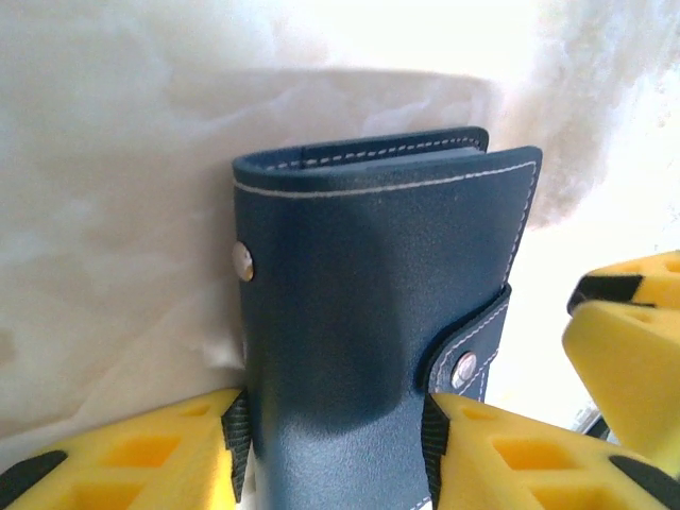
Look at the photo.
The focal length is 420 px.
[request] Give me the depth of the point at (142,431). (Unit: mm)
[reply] Looks like 71 millimeters.
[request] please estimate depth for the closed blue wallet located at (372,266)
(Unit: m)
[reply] It's roughly 0.073 meters from the lens.
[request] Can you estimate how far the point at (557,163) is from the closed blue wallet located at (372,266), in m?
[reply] roughly 0.114 meters
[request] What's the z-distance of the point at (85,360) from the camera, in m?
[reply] About 0.068 meters from the camera.
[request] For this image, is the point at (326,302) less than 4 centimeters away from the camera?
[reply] nope
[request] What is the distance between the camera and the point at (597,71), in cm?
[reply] About 14.5 centimeters.
